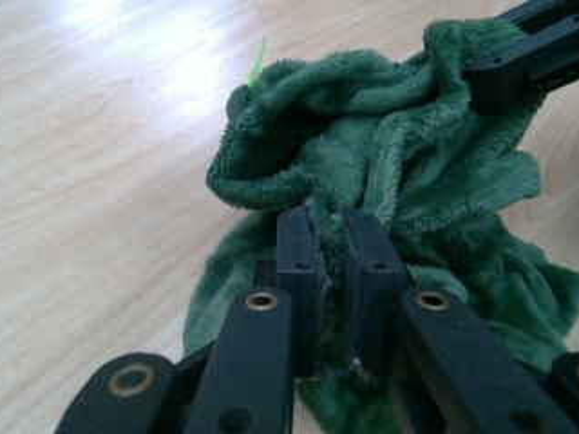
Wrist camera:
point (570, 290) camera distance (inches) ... 7
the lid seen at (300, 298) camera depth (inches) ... lid not found
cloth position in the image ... (408, 152)
